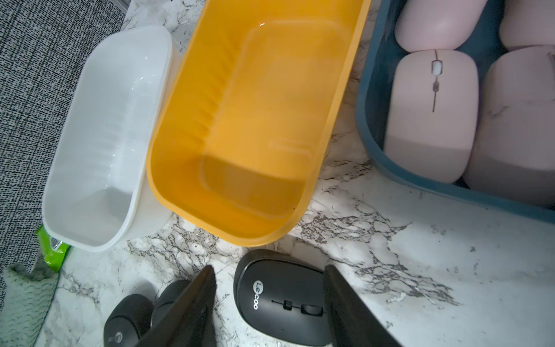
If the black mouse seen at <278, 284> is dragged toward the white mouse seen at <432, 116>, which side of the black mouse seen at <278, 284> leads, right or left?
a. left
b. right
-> b.
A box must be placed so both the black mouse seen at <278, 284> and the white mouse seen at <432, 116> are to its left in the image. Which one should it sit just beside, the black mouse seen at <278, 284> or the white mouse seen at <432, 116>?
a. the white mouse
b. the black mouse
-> a.
